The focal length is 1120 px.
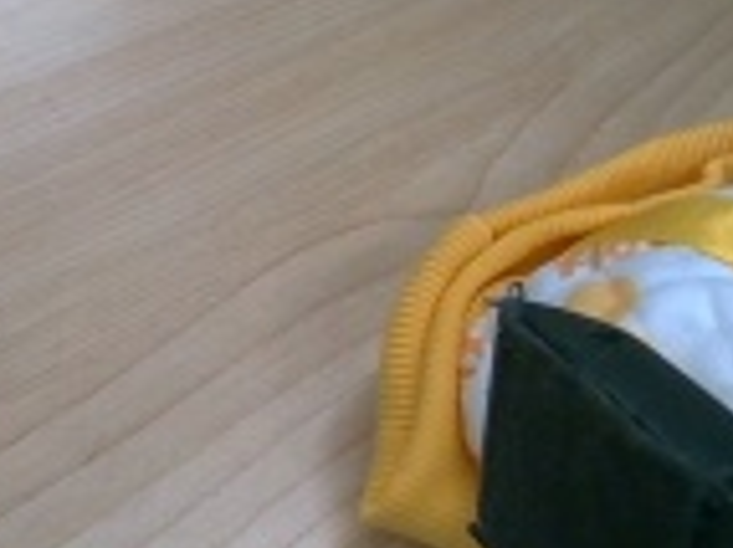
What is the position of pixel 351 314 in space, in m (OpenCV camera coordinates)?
(-0.004, 0.009, 0.236)

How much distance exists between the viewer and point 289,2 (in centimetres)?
29.9

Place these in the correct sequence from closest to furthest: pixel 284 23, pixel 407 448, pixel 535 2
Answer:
1. pixel 407 448
2. pixel 284 23
3. pixel 535 2

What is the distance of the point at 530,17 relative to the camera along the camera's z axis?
1.038ft

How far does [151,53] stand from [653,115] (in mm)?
126

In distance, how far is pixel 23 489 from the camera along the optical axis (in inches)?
7.54

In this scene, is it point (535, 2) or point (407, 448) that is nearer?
point (407, 448)

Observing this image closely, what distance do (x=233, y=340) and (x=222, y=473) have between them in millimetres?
31

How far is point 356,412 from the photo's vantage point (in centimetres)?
22.1

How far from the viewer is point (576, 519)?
3.58 inches

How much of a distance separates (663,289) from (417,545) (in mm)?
63

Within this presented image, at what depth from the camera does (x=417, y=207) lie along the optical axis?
261mm

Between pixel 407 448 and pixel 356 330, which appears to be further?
pixel 356 330

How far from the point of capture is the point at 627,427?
0.09m

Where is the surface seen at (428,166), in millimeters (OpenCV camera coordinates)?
(13, -25, 271)

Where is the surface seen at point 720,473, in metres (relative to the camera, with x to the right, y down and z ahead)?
(0.022, 0.013, 0.079)

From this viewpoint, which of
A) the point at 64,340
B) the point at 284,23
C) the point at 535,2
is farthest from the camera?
the point at 535,2

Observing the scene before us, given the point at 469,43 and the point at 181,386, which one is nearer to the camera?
the point at 181,386

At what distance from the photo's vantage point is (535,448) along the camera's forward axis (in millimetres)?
97

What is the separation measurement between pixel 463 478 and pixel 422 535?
12 mm

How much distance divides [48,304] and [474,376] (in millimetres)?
85

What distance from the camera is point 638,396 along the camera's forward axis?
0.295 ft

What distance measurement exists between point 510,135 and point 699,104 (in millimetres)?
55
